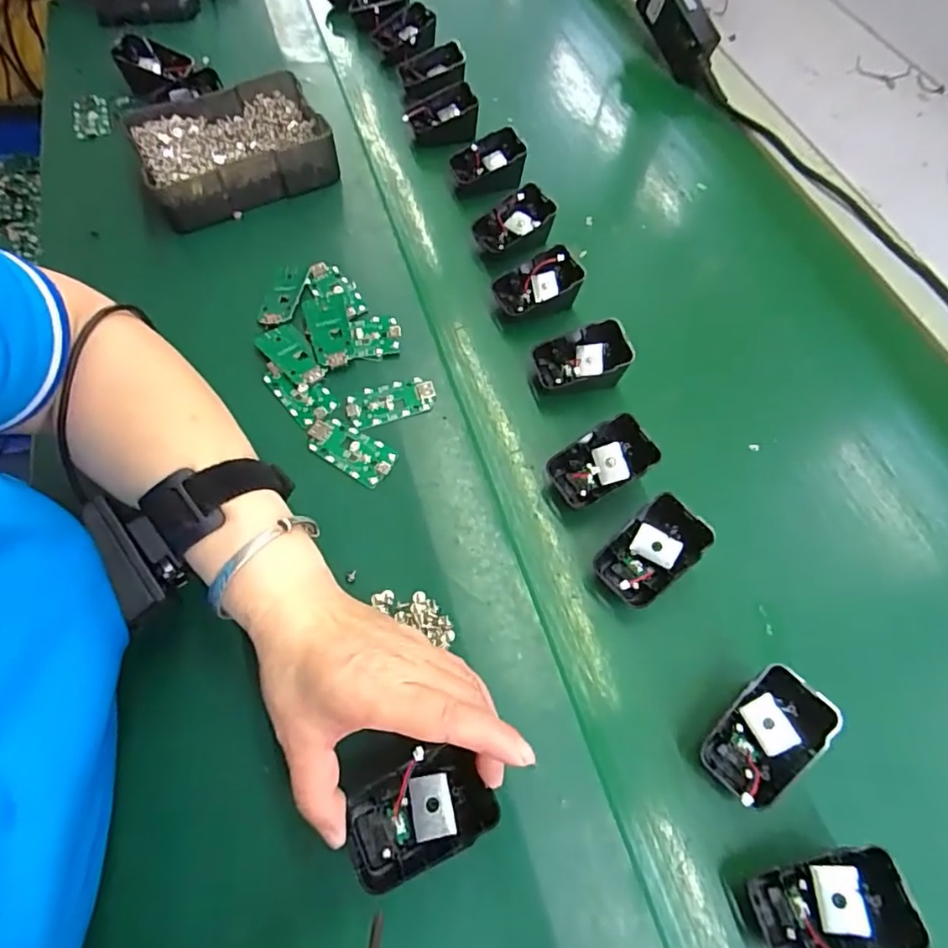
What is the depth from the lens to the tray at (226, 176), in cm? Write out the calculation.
Opposite edges: (142, 180), (326, 119)
Physical size parallel to the image plane ≈ 17.6 cm
Apparent size = √((326 - 142)² + (180 - 119)²) = 194 px
Focal length ≈ 570 px
Distance = focal length × physical size / apparent size = 570 × 17.6 / 194 = 51.7 cm
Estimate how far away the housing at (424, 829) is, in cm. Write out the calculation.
Opposite edges: (355, 871), (494, 792)
Physical size parallel to the image plane ≈ 7.8 cm
Apparent size = √((494 - 355)² + (871 - 792)²) = 160 px
Distance = focal length × physical size / apparent size = 570 × 7.8 / 160 = 27.8 cm
